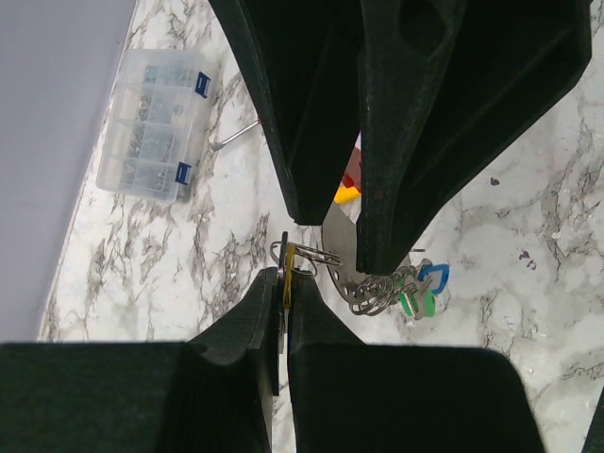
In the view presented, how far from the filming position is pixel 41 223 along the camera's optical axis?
21.86 inches

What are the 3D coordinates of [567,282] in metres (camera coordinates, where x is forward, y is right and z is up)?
(0.349, 0.250, -0.049)

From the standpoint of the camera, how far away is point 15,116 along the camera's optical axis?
48.3 cm

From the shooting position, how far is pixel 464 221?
38.5 cm

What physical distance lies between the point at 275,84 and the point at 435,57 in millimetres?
52

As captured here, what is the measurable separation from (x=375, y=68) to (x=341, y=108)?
0.053m

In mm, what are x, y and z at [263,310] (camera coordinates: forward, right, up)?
(98, -11, -21)

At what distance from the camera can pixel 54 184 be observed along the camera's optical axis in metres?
0.556

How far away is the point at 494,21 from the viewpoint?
3.22 inches

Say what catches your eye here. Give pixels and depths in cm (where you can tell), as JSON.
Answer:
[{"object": "counter", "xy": [528, 217], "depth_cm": 36.5}, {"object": "keys", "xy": [422, 288]}, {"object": "keyring", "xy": [300, 258]}, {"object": "parts box", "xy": [152, 124], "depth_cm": 50.0}]

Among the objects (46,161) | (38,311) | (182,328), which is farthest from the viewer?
(38,311)

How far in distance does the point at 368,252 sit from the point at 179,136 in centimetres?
43.3

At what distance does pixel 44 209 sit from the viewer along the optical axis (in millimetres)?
555

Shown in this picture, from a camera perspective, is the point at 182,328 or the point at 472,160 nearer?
the point at 472,160

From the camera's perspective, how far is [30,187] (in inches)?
20.68

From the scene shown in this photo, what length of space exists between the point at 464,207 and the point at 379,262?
0.314 meters

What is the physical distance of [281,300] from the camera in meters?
0.119

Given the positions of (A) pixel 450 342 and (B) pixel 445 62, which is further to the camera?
(A) pixel 450 342
